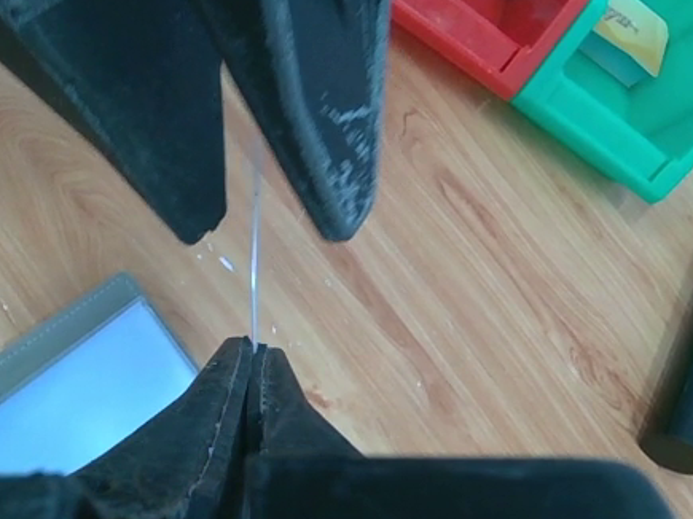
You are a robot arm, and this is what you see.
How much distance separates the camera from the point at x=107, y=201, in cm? 30.0
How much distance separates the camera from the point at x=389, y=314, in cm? 35.6
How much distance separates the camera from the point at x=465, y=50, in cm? 40.4
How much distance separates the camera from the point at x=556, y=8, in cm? 40.5
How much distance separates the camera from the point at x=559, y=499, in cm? 3.4
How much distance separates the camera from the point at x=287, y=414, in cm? 10.1
